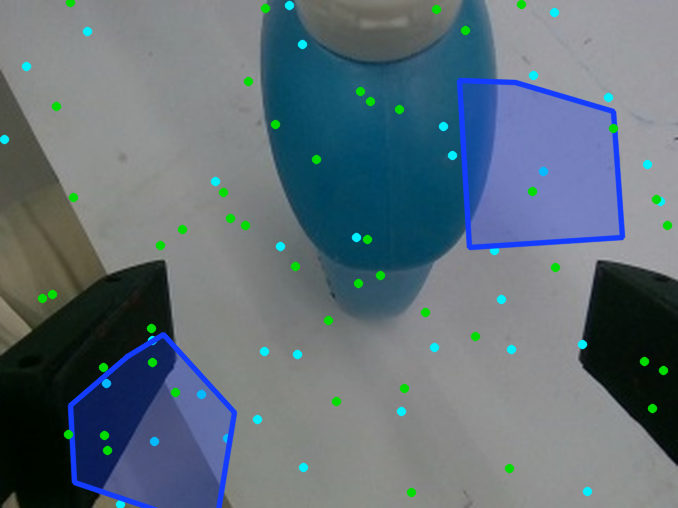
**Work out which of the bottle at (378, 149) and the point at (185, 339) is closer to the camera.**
The bottle at (378, 149)

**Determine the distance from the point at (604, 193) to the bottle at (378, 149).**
22 centimetres

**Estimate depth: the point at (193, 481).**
37 centimetres

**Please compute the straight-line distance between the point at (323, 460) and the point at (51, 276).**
31 centimetres

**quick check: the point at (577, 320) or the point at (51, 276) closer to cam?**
The point at (577, 320)

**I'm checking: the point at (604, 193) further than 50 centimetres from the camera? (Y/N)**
N

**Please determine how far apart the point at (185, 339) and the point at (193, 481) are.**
18 centimetres

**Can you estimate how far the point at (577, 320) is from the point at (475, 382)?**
6 centimetres

